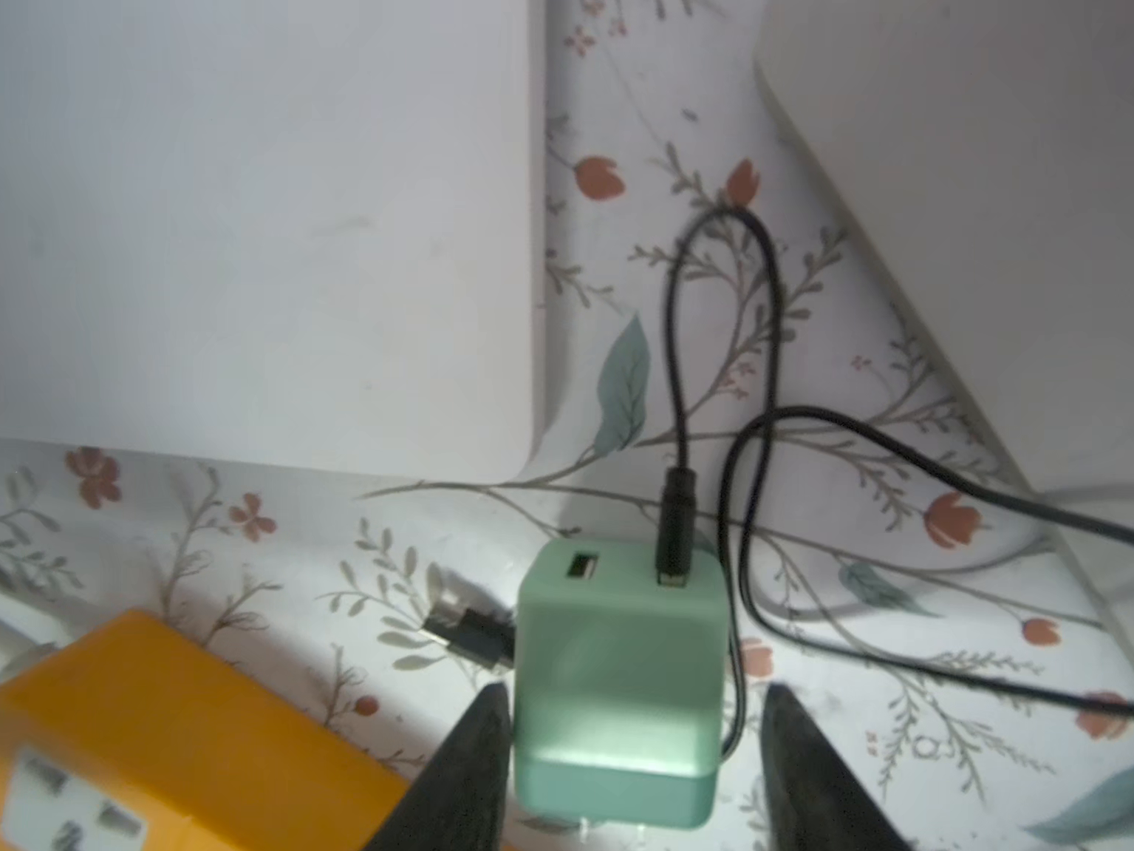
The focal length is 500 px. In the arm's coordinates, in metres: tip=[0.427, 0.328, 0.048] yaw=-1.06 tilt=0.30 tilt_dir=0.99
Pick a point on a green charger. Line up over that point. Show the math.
Green charger: pixel (616, 661)
Spot straight below the gripper: (639, 718)
Error right in the image ~ -0.003 m
Error up in the image ~ 0.014 m
Image right, in the arm's axes = (cos(yaw), sin(yaw)) = (cos(-1.06), sin(-1.06)) = (0.489, -0.872)
Image up, in the arm's axes = (-sin(yaw), cos(yaw)) = (0.872, 0.489)
Move = error right * image right + error up * image up = -0.003 * (0.489, -0.872) + 0.014 * (0.872, 0.489) = (0.011, 0.009) m
Target = tip + move = (0.427, 0.328) + (0.011, 0.009) = (0.438, 0.337) m
Length of the move = sqrt(0.011**2 + 0.009**2) = 0.014 m
Lined up already (within 0.02 m)? 0.014 < 0.02, so yes
